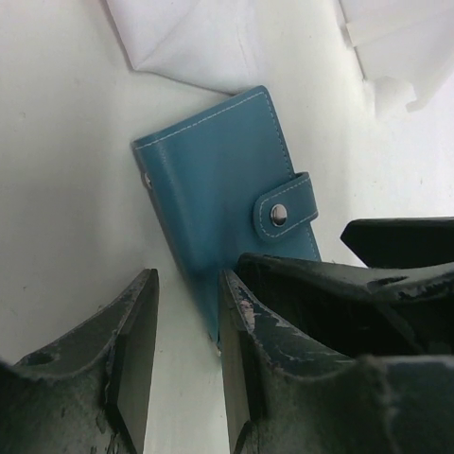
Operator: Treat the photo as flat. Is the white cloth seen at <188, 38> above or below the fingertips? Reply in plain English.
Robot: The white cloth seen at <188, 38> appears above the fingertips in the photo.
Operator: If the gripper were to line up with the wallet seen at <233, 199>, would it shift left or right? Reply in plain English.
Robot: right
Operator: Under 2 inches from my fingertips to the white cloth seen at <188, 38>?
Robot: No
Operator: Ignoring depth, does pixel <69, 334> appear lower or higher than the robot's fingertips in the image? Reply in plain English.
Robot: Pixel <69, 334> is lower in the image.
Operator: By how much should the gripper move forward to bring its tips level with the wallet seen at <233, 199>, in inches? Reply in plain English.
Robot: Estimated 1.2 inches.
